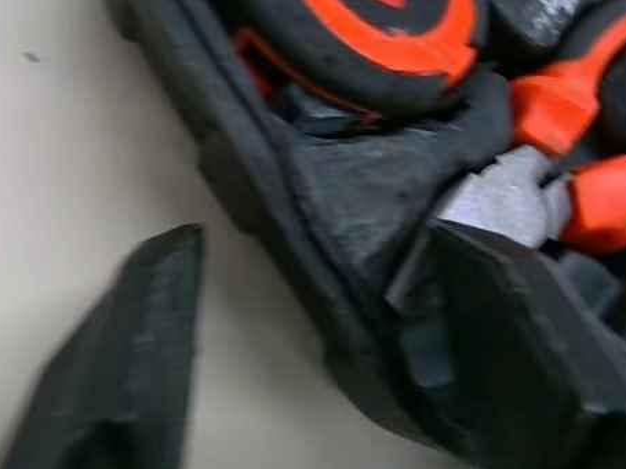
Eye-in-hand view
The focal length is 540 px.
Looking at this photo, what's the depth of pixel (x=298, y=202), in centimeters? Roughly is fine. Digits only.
9
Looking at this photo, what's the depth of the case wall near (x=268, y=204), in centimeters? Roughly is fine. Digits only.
9
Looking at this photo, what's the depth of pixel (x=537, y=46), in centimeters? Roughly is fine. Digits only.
12
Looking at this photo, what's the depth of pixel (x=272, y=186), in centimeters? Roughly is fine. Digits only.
9
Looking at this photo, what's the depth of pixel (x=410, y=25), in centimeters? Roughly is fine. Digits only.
10
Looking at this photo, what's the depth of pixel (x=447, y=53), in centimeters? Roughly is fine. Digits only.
11
